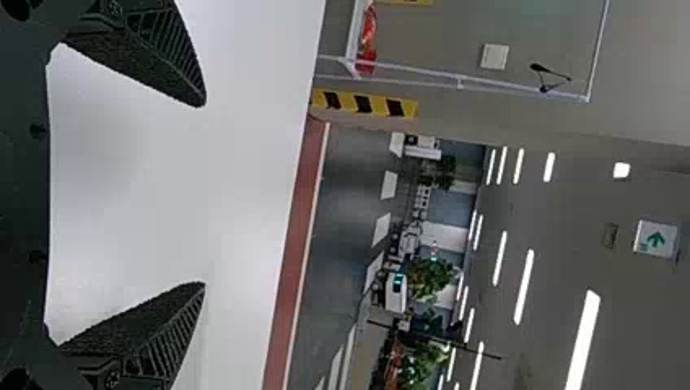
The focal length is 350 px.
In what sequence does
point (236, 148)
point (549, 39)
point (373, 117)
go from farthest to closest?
point (373, 117), point (549, 39), point (236, 148)

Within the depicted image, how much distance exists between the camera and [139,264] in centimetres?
25.9

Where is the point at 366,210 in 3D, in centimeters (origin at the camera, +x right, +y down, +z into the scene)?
(34.4, 26.6, 557.7)

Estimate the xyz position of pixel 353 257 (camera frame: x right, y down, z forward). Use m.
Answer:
(0.133, 0.965, 5.317)

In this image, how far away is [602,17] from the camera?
158.3 cm

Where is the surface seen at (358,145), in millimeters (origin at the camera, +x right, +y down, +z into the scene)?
(170, -599, 4391)

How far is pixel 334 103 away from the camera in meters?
2.113

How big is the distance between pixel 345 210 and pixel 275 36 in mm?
3972

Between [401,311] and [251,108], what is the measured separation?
22.545 feet

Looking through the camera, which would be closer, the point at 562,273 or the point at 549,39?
the point at 549,39

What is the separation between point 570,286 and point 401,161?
5.075 meters

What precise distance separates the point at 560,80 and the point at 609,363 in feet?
8.788

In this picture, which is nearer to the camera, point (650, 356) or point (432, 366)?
point (650, 356)

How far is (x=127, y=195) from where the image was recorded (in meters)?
0.238

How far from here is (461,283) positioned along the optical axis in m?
12.325

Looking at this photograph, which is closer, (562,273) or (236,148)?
(236,148)

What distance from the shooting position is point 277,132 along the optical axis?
425 millimetres

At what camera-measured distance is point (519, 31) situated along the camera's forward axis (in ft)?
5.950

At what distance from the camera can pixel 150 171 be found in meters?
0.253

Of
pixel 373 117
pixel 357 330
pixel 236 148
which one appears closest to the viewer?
pixel 236 148

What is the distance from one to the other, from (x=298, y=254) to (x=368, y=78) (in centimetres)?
168.7

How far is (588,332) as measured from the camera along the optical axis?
3.388 meters

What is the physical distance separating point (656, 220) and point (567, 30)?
1966 millimetres
